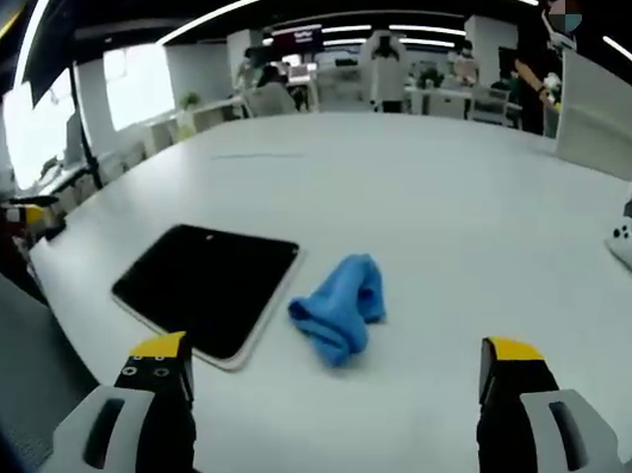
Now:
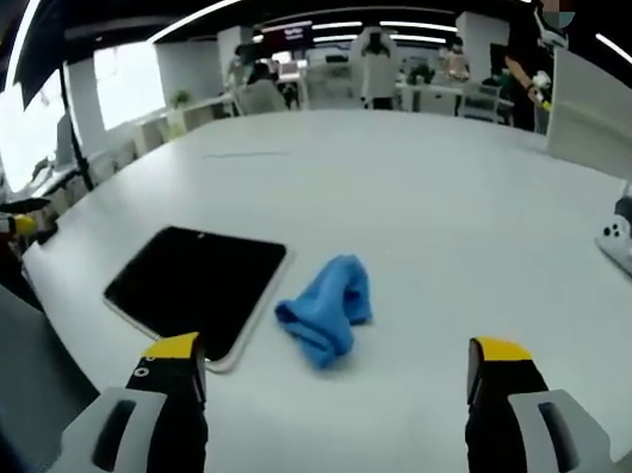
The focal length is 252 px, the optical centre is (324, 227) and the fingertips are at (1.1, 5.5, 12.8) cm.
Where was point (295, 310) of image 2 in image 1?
[309, 307]
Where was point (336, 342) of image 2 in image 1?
[351, 340]
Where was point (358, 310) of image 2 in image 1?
[372, 308]
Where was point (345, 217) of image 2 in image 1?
[357, 217]
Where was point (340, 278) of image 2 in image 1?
[354, 276]
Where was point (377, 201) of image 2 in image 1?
[389, 202]
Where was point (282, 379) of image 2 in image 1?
[293, 377]
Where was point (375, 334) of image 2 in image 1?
[388, 333]
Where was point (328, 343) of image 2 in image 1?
[343, 341]
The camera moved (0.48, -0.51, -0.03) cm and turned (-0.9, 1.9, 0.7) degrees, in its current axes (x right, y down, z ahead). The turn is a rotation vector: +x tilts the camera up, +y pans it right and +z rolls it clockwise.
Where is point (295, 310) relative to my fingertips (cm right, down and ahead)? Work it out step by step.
Match in image 1: (309, 307)
Lens distortion: small
Without the rotation = (309, 307) rotated by (0.9, -1.9, -0.7) degrees = (302, 303)
Parallax in x = 302 − 295 = 7 px, too small to triangulate
Depth by eye ≈ 18.6 cm
Right of the camera ≈ -2.3 cm
Down from the camera ≈ 6.4 cm
From the fingertips = (right, down, depth) − fingertips = (-2.3, 6.4, 18.6) − (1.1, 5.5, 12.8) = (-3.4, 0.9, 5.8) cm
If I closed now, would that point be between the fingertips? no
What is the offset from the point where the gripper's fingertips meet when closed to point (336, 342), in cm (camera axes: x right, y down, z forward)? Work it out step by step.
Match in image 1: (351, 340)
Lens distortion: small
Without the rotation = (351, 340) rotated by (0.9, -1.9, -0.7) degrees = (344, 335)
Parallax in x = 344 − 336 = 8 px, too small to triangulate
Depth by eye ≈ 16.0 cm
Right of the camera ≈ 0.8 cm
Down from the camera ≈ 7.9 cm
From the fingertips = (right, down, depth) − fingertips = (0.8, 7.9, 16.0) − (1.1, 5.5, 12.8) = (-0.3, 2.4, 3.2) cm
If I closed now, would that point be between the fingertips? no
